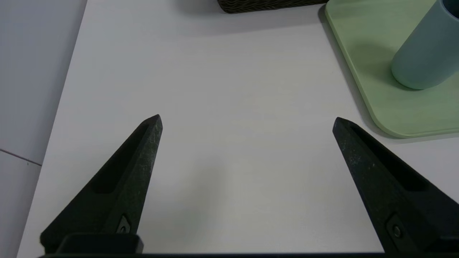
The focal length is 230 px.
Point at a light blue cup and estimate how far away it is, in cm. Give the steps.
Pixel: (427, 54)
Opposite edges: (425, 15), (425, 89)
Size in the image = 89 - 15 = 74 px
Real size ≈ 9.0 cm
Depth = focal length × real size / size in the image = 230 × 9.0 / 74 = 28.0 cm
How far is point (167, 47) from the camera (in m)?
0.370
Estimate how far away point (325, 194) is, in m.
0.255
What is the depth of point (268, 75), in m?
0.335
